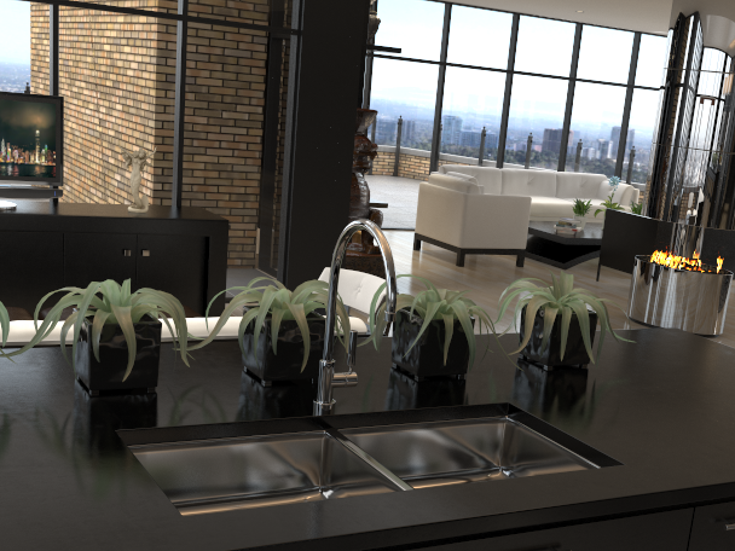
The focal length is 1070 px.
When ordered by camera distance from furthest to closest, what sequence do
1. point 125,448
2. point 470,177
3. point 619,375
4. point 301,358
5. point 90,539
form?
point 470,177
point 619,375
point 301,358
point 125,448
point 90,539

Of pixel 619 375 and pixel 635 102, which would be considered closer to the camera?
pixel 619 375

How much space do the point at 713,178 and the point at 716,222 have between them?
35 cm

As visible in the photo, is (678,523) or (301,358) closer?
(678,523)

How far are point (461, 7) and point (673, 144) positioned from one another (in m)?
5.36

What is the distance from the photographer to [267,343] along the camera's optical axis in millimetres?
2381

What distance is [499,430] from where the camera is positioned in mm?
2418

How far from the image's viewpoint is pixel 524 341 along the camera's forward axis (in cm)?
266

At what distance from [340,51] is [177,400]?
6343 mm

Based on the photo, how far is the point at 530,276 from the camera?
10.8 meters

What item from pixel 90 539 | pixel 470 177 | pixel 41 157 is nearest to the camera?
pixel 90 539

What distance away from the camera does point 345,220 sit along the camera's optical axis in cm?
855

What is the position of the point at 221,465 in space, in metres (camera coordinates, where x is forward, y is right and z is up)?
(2.13, -0.29, -0.38)

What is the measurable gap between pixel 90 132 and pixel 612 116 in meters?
8.71

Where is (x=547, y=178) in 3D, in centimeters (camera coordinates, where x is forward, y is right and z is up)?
(1384, 232, 125)

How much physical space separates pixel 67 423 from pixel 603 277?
9.64m

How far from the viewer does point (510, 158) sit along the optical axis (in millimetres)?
13976

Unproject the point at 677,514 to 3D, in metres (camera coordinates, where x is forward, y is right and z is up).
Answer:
(1.94, 0.58, -0.45)

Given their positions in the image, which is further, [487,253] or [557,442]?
[487,253]

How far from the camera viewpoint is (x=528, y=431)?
2.34m

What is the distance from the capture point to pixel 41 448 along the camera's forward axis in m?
1.89

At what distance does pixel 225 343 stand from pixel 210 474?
2.14 ft

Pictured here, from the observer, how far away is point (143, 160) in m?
7.37
